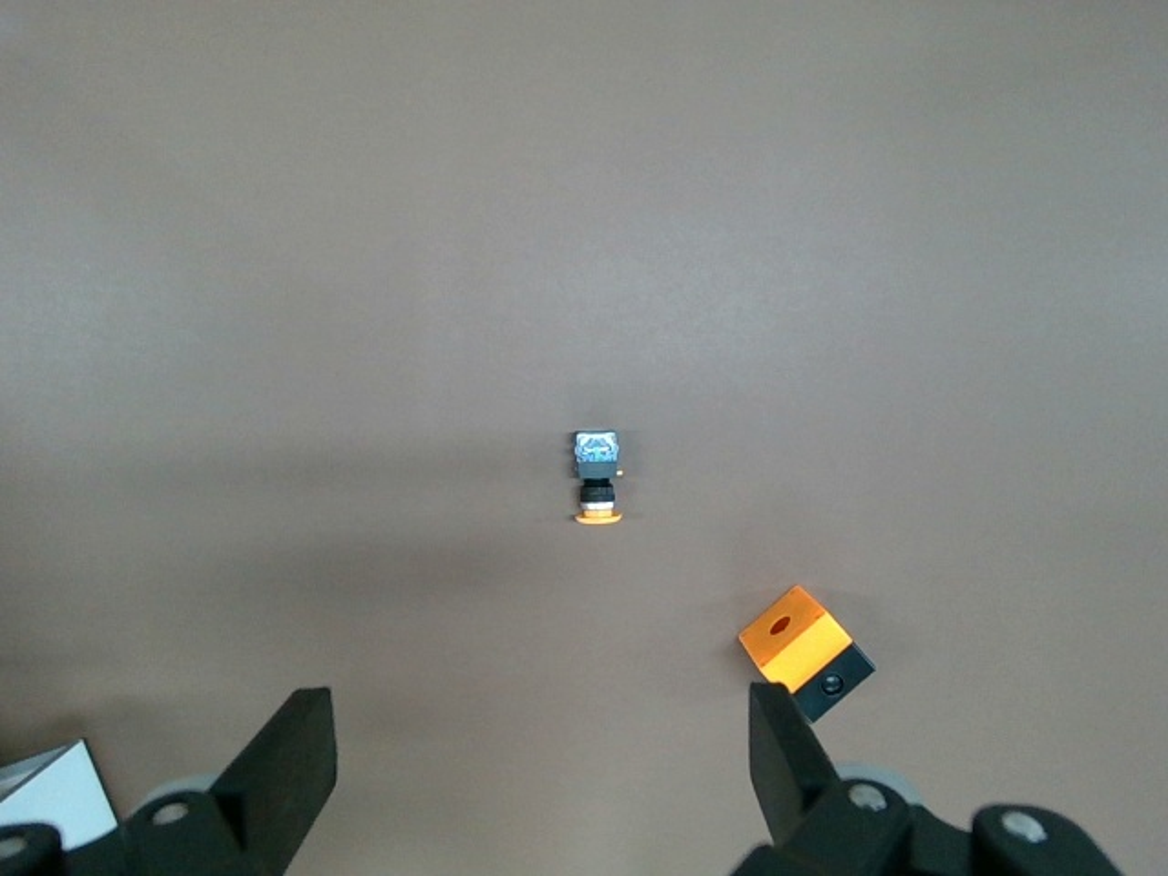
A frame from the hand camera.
The camera depth at the orange block at column 792, row 639 is 56.1 cm.
The orange block at column 792, row 639 is approximately 7.1 cm in width.
